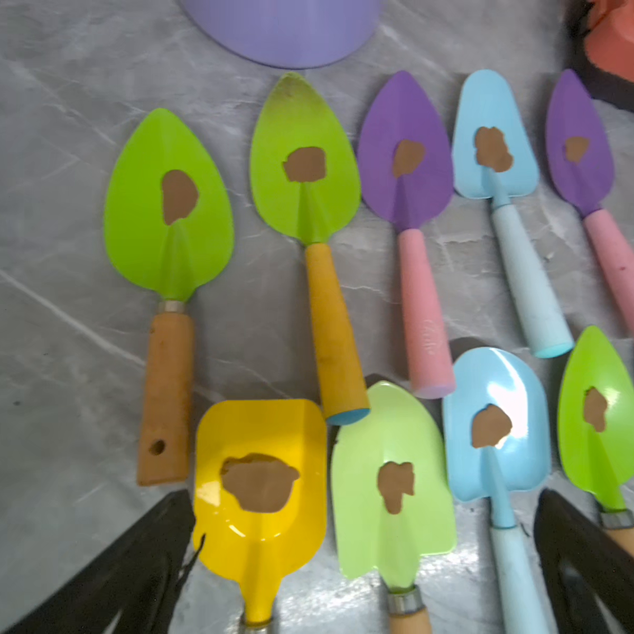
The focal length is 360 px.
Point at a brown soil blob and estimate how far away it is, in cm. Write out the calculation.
Pixel: (260, 483)
Opposite edges: (222, 467), (289, 497)
Apparent size = √((289 − 222)² + (497 − 467)²) = 73 px
True size ≈ 4.0 cm
Depth = focal length × true size / apparent size = 360 × 4.0 / 73 = 19.7 cm
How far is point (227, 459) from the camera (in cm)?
18.9
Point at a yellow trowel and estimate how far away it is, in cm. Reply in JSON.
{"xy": [262, 527], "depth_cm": 19.3}
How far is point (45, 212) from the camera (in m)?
0.21
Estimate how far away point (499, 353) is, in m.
0.23
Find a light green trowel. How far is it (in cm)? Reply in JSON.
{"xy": [391, 483], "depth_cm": 21.3}
